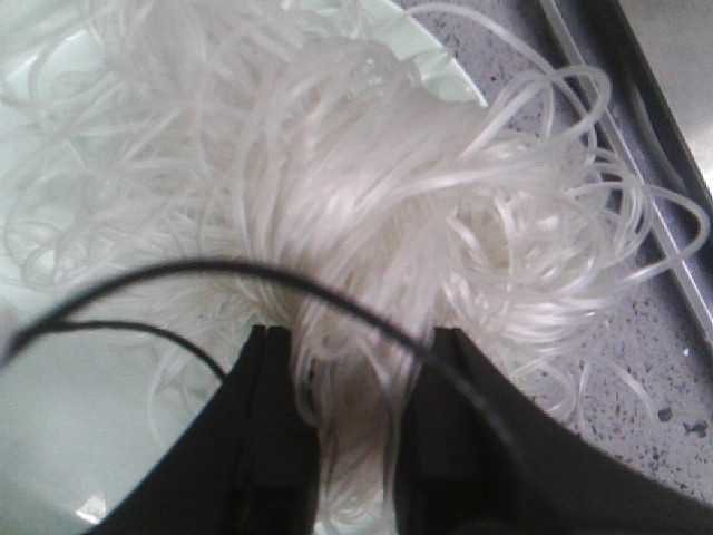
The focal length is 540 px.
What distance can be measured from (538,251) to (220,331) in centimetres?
8.4

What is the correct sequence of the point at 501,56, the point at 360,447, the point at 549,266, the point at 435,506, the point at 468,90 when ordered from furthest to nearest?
the point at 501,56 → the point at 468,90 → the point at 549,266 → the point at 360,447 → the point at 435,506

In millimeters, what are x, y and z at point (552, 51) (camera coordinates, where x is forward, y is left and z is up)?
(209, -74, 73)

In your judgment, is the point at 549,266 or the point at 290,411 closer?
the point at 290,411

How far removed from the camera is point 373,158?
0.371 ft

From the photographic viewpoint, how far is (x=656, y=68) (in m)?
0.175

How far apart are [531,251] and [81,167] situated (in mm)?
121

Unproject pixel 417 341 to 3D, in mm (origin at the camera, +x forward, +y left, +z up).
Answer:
(104, -11, -19)

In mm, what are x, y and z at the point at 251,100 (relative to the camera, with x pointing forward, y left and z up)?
(139, 27, 36)

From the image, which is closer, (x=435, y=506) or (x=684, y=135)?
(x=435, y=506)

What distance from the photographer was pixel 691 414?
8.20 inches

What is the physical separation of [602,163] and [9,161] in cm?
18.3

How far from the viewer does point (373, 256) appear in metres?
0.109

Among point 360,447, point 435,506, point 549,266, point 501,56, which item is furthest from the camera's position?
point 501,56

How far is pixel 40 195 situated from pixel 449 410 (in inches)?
4.84

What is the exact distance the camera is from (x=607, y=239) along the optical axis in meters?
0.188

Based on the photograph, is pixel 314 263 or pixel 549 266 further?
pixel 549 266

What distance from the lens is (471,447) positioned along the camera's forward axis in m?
0.084

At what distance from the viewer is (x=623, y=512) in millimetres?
62

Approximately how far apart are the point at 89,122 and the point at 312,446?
4.57 inches

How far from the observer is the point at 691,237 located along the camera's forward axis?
19.0 cm

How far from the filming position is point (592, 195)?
0.596 feet

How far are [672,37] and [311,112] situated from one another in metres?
0.132
